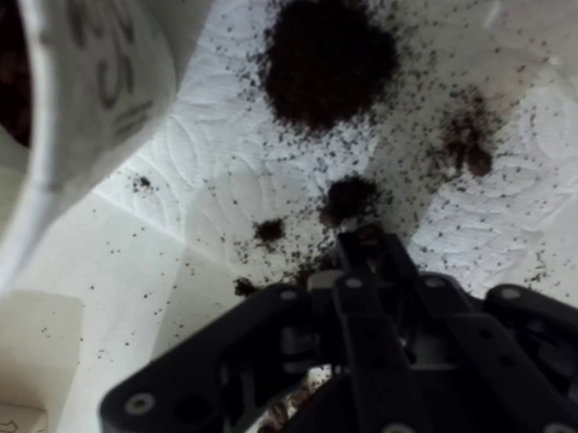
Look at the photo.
Input: How far away does the point at (214, 355) sit from the point where this was shot? Tell me briefly.
Output: About 9.7 centimetres.
Input: How far would I have to move to get from the point at (292, 147) to the point at (400, 74) in a straight line? Tell me briefly.
Output: It comes to 4.4 centimetres.
Input: Using depth, how far is the point at (446, 263) from the point at (370, 230)? Tell me briefly.
Output: About 3.3 centimetres apart.
Input: Does the camera see the point at (156, 349) from a shorter distance than the point at (400, 74)?
Output: No.
Input: please estimate depth for the point at (446, 263)
Tell me briefly.
Output: About 17.6 centimetres from the camera.
